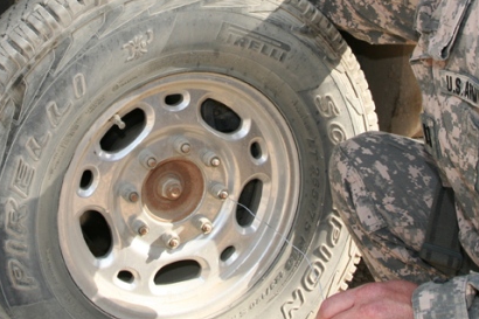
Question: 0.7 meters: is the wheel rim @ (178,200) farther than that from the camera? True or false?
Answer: true

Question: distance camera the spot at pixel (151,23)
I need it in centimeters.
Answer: 150.5 centimeters

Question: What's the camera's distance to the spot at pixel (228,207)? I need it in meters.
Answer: 1.651 meters

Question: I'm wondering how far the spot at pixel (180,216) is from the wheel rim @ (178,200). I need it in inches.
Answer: 1.1 inches

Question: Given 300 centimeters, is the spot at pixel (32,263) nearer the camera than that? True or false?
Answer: true

